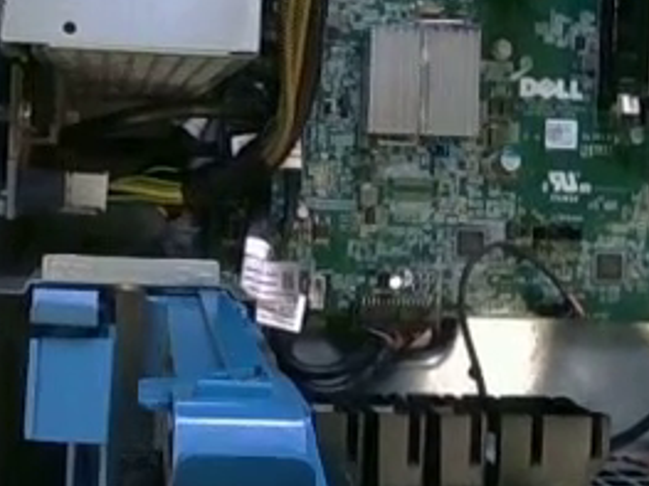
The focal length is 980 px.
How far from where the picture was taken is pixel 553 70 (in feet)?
1.35

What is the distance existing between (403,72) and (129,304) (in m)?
0.18

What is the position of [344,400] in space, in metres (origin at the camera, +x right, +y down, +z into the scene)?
(0.006, 0.053, 0.339)

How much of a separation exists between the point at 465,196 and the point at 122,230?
6.02 inches

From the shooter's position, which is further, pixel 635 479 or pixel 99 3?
pixel 635 479

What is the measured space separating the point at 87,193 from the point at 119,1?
0.262ft

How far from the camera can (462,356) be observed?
424 mm

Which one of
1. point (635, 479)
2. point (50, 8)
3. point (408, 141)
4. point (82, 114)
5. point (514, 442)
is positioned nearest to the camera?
point (50, 8)

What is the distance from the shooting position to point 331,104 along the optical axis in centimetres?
39.1

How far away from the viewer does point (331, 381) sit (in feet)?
1.26

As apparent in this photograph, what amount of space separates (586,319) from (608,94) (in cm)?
9.4

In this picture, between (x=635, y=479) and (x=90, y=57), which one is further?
(x=635, y=479)

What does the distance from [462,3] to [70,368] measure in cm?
23.7

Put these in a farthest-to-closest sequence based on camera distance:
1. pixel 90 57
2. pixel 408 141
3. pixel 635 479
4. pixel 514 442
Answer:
pixel 635 479
pixel 408 141
pixel 514 442
pixel 90 57

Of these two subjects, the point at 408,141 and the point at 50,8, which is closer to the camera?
the point at 50,8

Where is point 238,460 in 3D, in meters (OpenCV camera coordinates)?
(-0.011, 0.027, 0.125)

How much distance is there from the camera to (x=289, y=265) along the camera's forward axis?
1.070 ft

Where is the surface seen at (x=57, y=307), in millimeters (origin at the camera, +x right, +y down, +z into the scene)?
(-65, 16, 233)

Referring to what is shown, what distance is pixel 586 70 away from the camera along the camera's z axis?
1.356 ft

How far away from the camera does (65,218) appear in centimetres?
29.6

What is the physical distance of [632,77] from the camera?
1.297ft

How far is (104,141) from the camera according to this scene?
33.0cm

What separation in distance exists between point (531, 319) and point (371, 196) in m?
0.08
